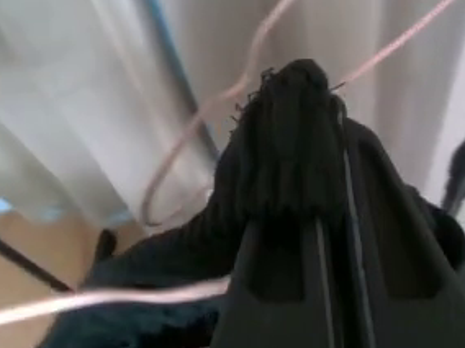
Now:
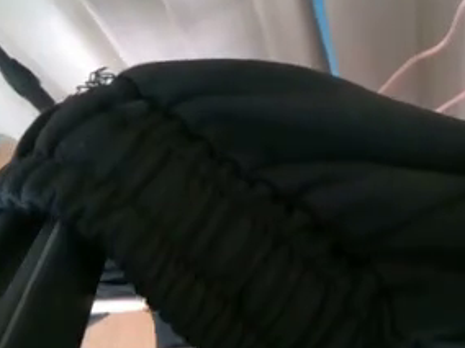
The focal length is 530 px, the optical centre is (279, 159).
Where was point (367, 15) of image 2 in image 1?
[220, 41]
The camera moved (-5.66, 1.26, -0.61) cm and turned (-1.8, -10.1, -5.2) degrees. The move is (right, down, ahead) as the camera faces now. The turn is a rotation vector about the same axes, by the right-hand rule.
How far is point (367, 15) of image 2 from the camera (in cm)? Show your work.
In image 1: (220, 41)
Lens distortion: small
Corrected for the turn = (220, 41) rotated by (1.8, 10.1, 5.2) degrees = (325, 23)
Parallax in x = 325 − 367 = -42 px
Pixels from centre = 325 − 279 = 46 px
Depth = (focal length × move right − pixels from centre × move ahead) / parallax = (530 × (-5.66) − 46 × (-0.61)) / (-42) = (-2999.8 − (-28.06)) / (-42) = -2971.74 / (-42) = 70.8 cm
